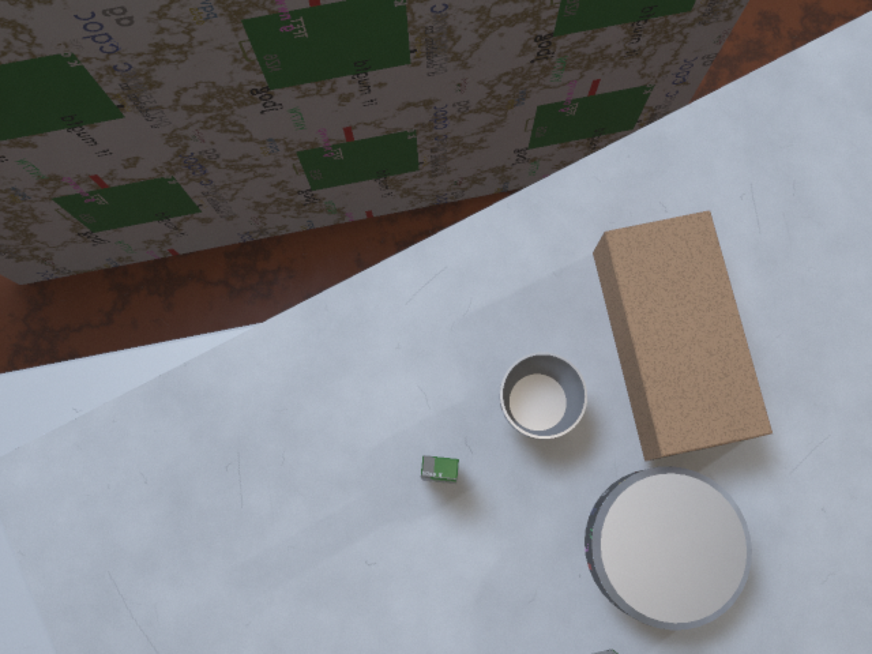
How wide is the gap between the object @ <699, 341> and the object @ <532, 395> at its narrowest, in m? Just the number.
0.03
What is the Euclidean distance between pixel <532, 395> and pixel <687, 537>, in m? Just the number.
0.11
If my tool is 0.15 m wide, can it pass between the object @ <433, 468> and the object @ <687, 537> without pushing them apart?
No
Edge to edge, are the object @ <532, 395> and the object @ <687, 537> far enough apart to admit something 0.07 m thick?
No
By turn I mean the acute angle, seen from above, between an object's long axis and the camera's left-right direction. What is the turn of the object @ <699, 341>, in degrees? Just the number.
78
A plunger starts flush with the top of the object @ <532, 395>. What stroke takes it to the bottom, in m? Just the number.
0.03
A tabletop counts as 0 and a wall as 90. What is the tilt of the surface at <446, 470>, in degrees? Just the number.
1
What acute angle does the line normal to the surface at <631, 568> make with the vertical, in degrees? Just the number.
0
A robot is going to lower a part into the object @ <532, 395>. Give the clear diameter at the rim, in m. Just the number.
0.04
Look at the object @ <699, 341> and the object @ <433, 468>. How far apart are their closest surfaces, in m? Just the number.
0.11
